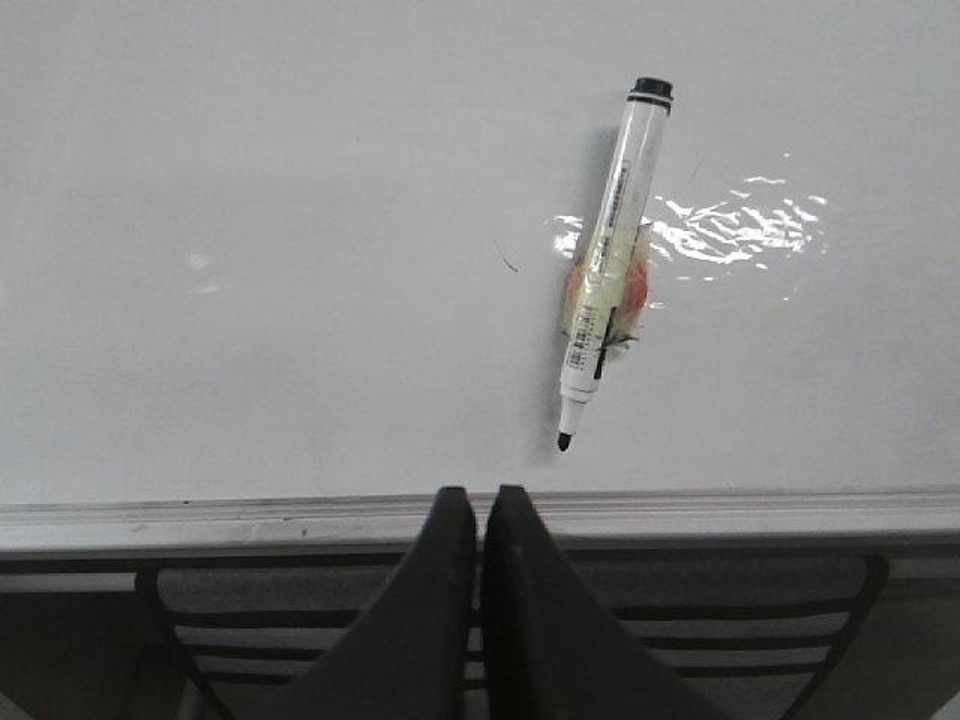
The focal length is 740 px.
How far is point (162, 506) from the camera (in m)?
0.296
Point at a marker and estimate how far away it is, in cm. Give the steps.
Position in the image: (608, 258)
Opposite edges: (558, 438), (660, 79)
Size in pixels = sqrt((660 - 558)^2 + (438 - 79)^2) = 373 px
Actual size ≈ 13.3 cm
Depth = focal length * actual size / size in pixels = 740 * 13.3 / 373 = 26.4 cm
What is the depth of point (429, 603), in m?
0.079
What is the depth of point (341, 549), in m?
0.299
